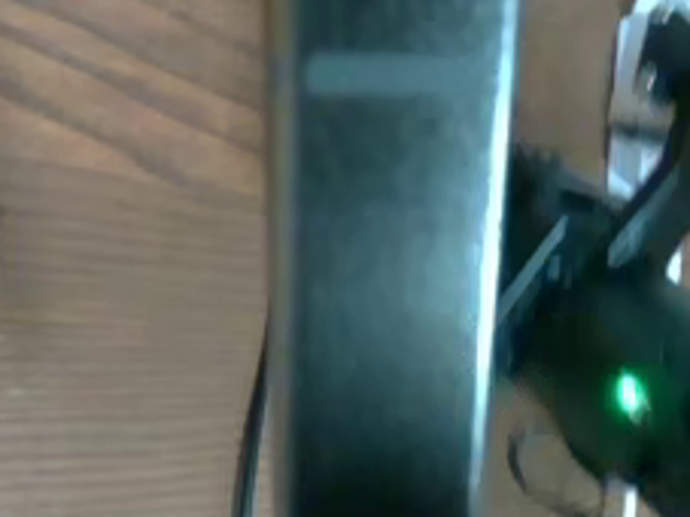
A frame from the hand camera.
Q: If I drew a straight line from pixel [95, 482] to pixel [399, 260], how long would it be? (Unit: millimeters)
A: 280
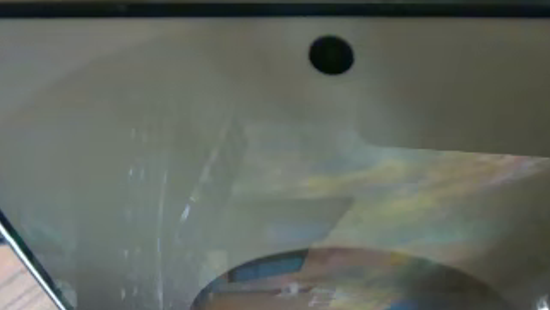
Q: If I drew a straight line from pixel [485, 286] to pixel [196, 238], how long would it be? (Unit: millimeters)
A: 38
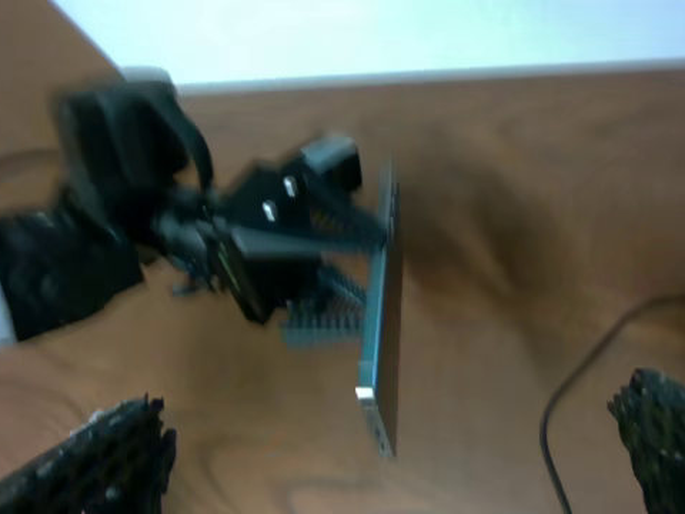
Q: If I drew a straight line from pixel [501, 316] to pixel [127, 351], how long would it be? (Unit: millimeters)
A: 484
